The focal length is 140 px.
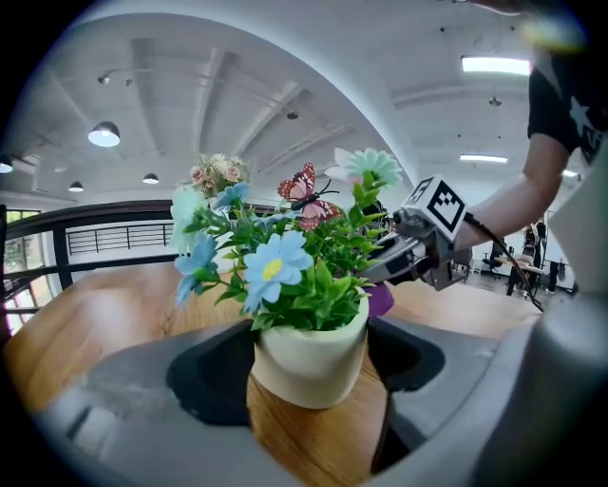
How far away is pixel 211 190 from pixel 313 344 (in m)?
0.383

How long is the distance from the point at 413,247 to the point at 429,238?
26mm

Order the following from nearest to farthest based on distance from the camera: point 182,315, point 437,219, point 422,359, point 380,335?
point 422,359, point 380,335, point 437,219, point 182,315

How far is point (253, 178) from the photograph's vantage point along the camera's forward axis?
5.448 meters

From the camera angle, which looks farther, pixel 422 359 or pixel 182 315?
pixel 182 315

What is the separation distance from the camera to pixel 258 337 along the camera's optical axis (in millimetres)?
77

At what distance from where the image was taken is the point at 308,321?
0.073m

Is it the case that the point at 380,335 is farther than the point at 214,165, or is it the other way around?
the point at 214,165

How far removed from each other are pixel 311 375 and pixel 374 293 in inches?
6.37

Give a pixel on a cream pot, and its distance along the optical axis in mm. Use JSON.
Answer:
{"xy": [309, 365], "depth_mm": 67}

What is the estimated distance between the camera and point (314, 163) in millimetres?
4871

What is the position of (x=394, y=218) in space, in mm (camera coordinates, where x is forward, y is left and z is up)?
(220, -149, 48)

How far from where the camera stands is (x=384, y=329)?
0.069 meters

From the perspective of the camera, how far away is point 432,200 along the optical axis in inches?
5.58

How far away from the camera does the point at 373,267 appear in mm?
184

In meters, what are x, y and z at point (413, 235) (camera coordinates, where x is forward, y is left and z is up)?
(0.174, -0.150, 0.016)

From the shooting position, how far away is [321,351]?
67 mm

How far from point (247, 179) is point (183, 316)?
1.166ft
